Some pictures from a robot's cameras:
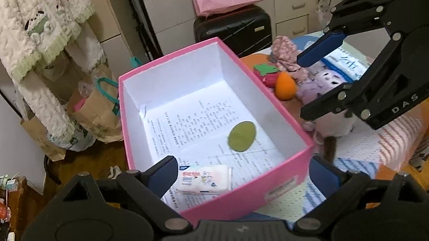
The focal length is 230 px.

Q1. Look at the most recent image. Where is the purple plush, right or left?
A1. right

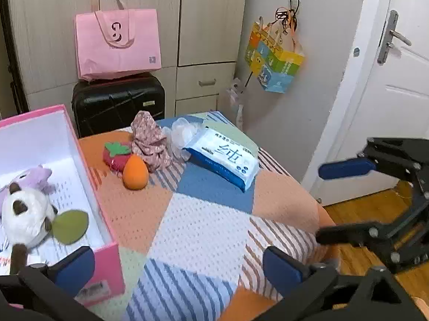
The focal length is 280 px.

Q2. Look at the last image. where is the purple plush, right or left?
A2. left

